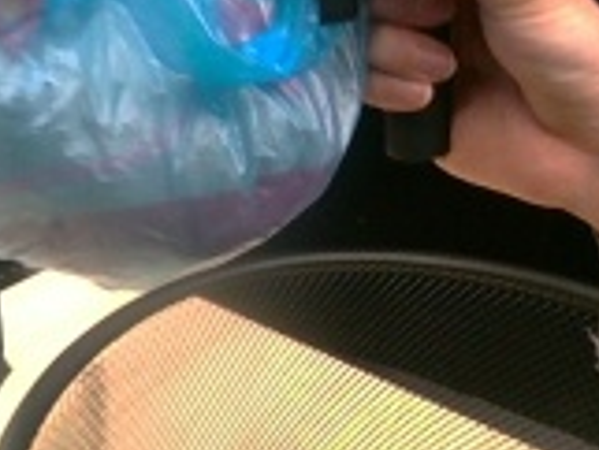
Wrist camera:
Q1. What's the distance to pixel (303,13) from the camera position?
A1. 24.7 centimeters.

